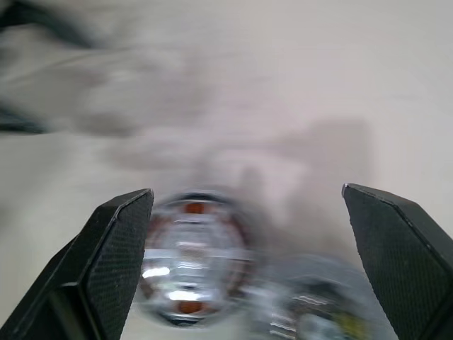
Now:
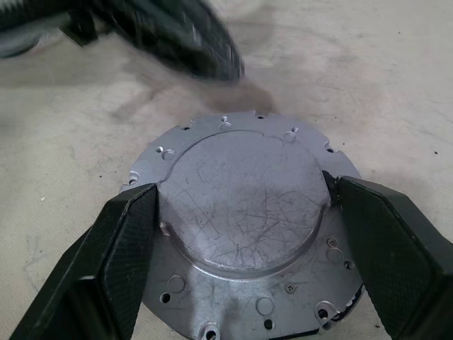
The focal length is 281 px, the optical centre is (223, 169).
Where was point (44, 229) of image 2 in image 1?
hidden
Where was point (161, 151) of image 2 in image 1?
hidden
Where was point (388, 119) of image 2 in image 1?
[270, 164]
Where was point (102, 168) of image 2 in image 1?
hidden
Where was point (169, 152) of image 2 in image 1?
hidden
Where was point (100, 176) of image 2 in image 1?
hidden
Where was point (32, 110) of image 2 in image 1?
[23, 201]
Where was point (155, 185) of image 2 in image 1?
on the gripper
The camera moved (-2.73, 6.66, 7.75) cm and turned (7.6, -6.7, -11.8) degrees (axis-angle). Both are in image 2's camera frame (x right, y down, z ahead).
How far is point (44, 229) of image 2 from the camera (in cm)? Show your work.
Same point in image 1: hidden, so can't triangulate
Depth by eye ≈ 12.9 cm
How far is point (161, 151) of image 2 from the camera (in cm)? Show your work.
Same point in image 1: hidden, so can't triangulate
Depth by eye ≈ 11.6 cm
